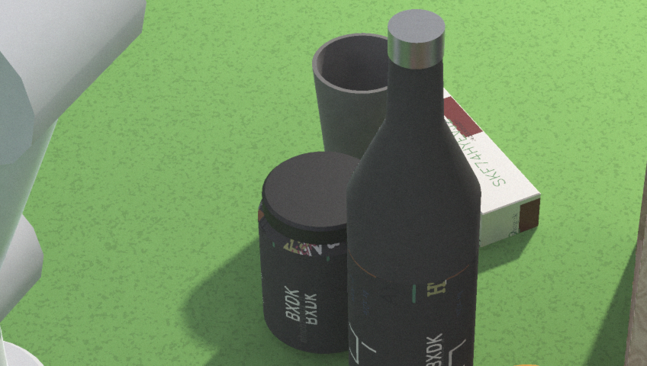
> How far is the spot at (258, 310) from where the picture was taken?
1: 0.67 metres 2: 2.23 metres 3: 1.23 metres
3: 1.23 metres
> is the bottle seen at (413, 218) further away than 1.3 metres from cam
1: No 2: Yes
1: No
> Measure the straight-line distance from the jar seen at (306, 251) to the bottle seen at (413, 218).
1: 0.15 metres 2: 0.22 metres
1: 0.15 metres
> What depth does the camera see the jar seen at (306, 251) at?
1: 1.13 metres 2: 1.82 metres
1: 1.13 metres
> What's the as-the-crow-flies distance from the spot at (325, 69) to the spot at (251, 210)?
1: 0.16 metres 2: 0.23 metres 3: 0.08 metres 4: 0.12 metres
4: 0.12 metres
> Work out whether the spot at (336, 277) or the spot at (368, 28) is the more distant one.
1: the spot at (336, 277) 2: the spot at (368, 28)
2: the spot at (368, 28)
